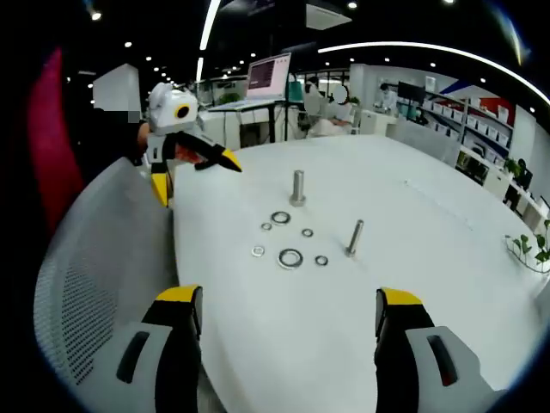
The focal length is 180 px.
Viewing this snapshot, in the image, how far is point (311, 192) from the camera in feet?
1.277

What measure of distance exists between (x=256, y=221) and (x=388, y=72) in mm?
4999

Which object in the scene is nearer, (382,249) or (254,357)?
(254,357)

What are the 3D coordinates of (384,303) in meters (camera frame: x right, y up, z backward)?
(0.061, -0.055, -0.085)

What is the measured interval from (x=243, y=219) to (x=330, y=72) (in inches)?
214.79

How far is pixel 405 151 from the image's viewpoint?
2.373 ft

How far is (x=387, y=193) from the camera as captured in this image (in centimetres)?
39.3

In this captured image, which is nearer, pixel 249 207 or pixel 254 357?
pixel 254 357

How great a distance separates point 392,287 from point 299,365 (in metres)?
0.154

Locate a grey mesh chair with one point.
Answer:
[95,259]

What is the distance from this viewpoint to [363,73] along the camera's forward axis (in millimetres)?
3348

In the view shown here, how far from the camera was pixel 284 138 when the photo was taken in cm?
224.8

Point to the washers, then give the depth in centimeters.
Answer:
(291, 256), 25.0 centimeters

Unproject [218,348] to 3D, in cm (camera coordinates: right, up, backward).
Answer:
(-6.6, -14.5, -14.4)

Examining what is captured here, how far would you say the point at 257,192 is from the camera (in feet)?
1.282

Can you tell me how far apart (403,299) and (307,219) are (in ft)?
0.776

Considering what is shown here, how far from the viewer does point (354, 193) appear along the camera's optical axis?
0.388 metres

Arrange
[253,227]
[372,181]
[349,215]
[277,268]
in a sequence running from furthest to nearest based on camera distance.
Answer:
[372,181] > [349,215] > [253,227] > [277,268]

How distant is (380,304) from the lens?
0.300 ft
